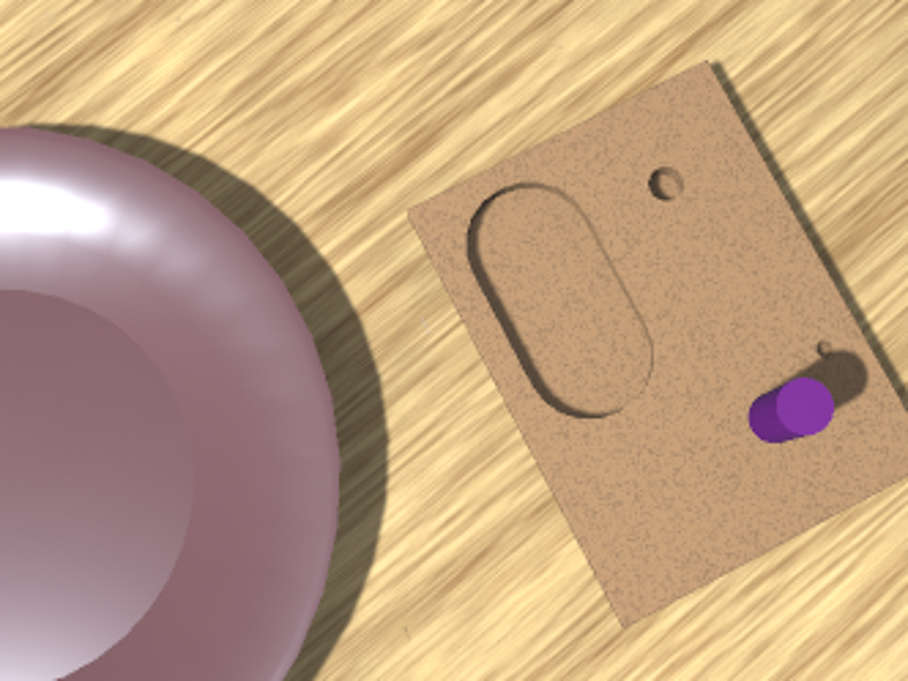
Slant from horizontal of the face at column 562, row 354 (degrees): 0
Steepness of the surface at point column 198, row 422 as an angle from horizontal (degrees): 24
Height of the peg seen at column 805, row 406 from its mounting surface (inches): 1
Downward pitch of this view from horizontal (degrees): 81
